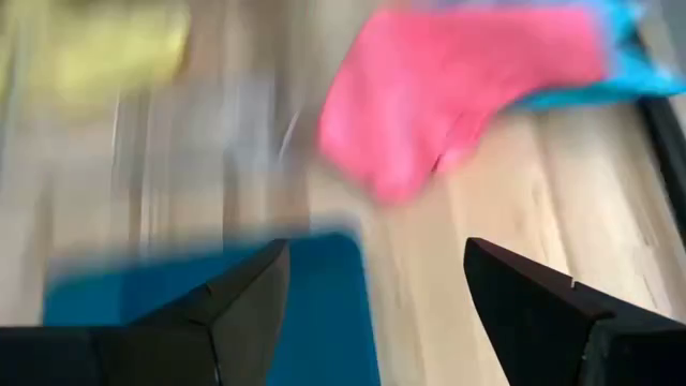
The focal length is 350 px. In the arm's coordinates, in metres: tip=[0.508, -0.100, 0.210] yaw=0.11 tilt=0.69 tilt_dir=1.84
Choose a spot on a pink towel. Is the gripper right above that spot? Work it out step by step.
Pink towel: at (450, 97)
Going straight down, the gripper lands at: (391, 290)
Error right in the picture ≈ 0.063 m
Error up in the picture ≈ 0.174 m
Picture right, in the arm's axes = (cos(yaw), sin(yaw)) = (cos(0.11), sin(0.11)) = (0.994, 0.110)
Picture up, in the arm's axes = (-sin(yaw), cos(yaw)) = (-0.110, 0.994)
Move = error right × picture right + error up × picture up = 0.063 × (0.994, 0.110) + 0.174 × (-0.110, 0.994) = (0.043, 0.180) m
New position = tip + move = (0.508, -0.100) + (0.043, 0.180) = (0.551, 0.080) m
Distance to move = √(0.043² + 0.180²) = 0.185 m
Lined up (within 0.02 m)? 0.185 ≥ 0.02, so no
